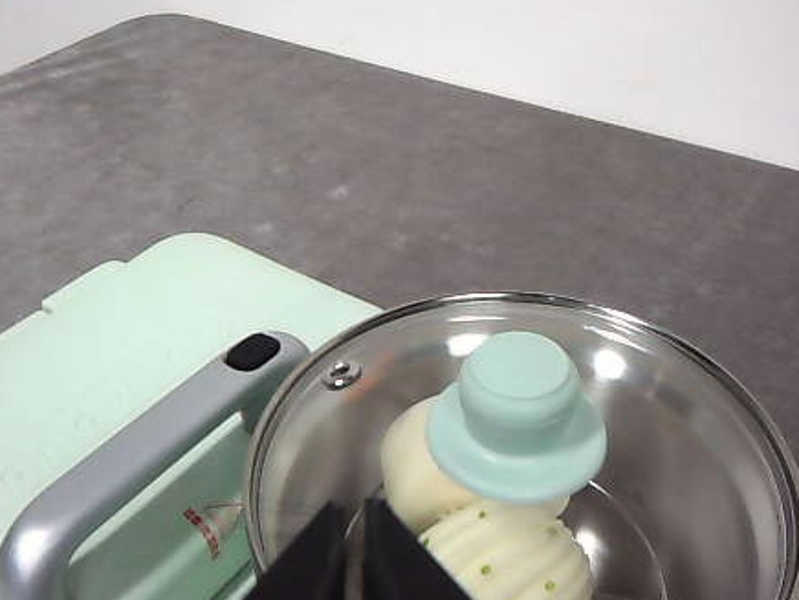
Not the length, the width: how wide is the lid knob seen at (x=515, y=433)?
Around 1.7 inches across.

